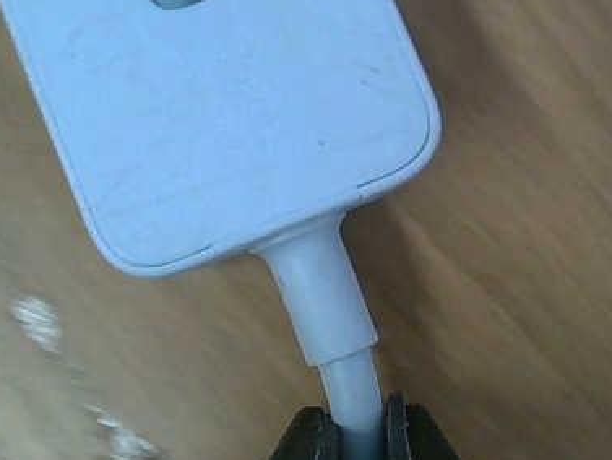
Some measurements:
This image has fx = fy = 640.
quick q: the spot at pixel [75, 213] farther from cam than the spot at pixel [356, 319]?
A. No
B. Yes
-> B
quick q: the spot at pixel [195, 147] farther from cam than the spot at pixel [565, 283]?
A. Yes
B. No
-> B
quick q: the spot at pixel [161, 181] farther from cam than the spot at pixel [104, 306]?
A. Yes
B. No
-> B
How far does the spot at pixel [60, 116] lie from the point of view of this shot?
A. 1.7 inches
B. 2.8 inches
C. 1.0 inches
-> B
